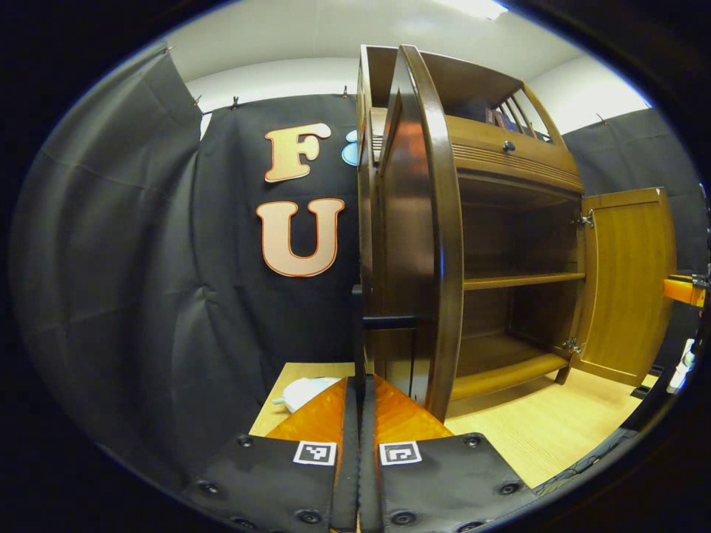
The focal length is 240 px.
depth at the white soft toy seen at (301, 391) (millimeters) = 487
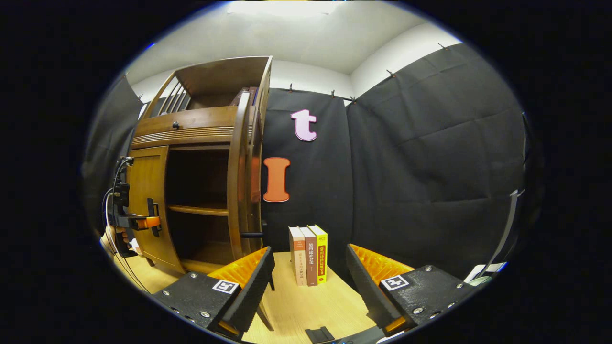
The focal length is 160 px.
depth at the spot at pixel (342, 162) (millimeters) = 1208
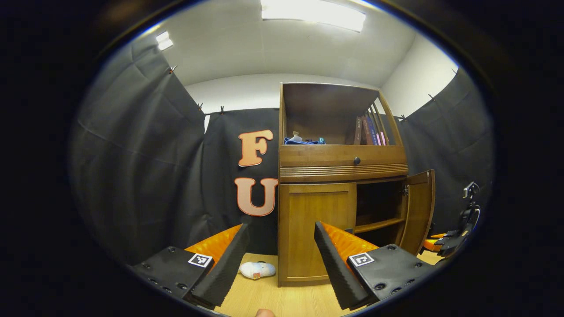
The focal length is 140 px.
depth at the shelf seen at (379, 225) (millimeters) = 423
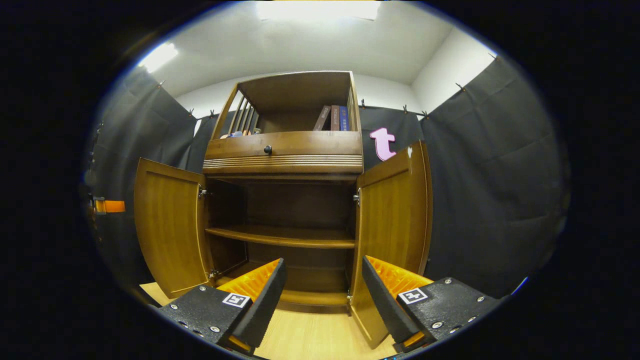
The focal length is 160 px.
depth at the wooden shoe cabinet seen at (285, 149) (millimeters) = 515
